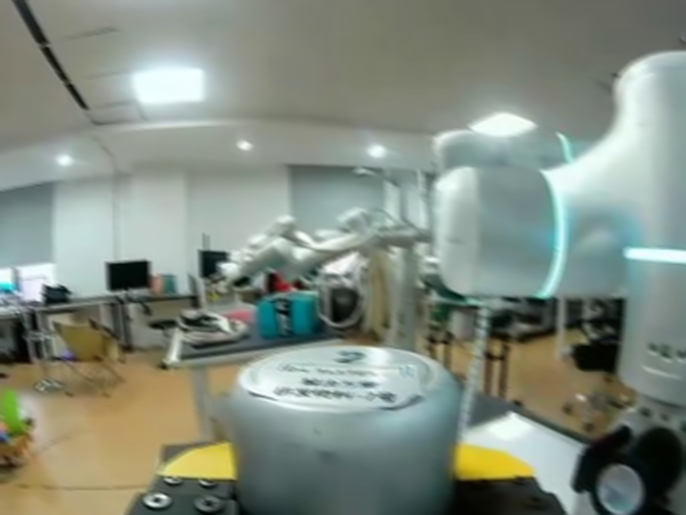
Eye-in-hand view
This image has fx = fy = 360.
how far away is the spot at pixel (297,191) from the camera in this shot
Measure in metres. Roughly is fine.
5.2
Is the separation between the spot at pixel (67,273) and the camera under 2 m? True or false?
False
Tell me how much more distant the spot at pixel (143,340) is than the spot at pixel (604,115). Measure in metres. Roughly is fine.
1.1
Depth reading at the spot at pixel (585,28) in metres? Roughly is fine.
1.8
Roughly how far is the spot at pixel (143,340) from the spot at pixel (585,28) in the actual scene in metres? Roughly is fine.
5.7
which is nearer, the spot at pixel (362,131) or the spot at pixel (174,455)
spot at pixel (174,455)
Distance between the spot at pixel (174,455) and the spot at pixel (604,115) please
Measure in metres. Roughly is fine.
4.6
